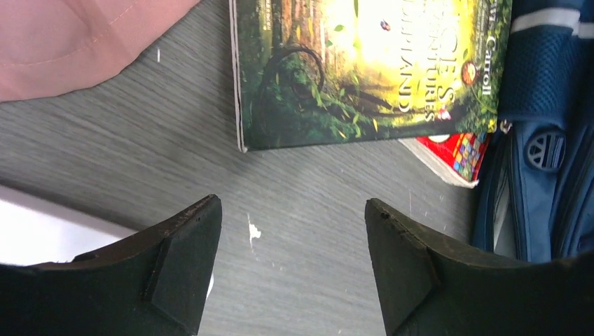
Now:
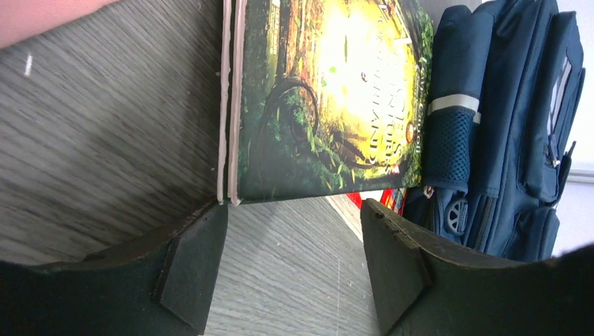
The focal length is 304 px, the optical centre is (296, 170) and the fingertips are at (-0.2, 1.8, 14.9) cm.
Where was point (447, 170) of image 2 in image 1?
[525, 101]
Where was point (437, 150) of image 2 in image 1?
[514, 80]
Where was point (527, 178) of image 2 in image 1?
out of view
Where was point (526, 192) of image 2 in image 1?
out of view
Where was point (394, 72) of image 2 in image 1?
[437, 10]
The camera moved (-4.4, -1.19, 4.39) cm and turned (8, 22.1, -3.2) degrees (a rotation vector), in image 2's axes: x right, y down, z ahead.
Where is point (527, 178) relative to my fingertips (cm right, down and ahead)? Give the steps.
Same point in image 1: out of view, so can't triangulate
Estimated depth ≈ 26.5 cm
Right of the camera ≈ 20.4 cm
Down from the camera ≈ 0.7 cm
From the fingertips = (right, down, depth) - fingertips = (20.4, 0.7, 26.5) - (-0.2, 1.8, 14.9) = (20.6, -1.1, 11.6) cm
Would closing now pinch that exact spot? no
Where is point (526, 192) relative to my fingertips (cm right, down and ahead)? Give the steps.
Same point in image 1: out of view, so can't triangulate
Estimated depth ≈ 27.2 cm
Right of the camera ≈ 20.9 cm
Down from the camera ≈ 2.0 cm
From the fingertips = (right, down, depth) - fingertips = (20.9, 2.0, 27.2) - (-0.2, 1.8, 14.9) = (21.1, 0.2, 12.3) cm
Would closing now pinch that exact spot? no
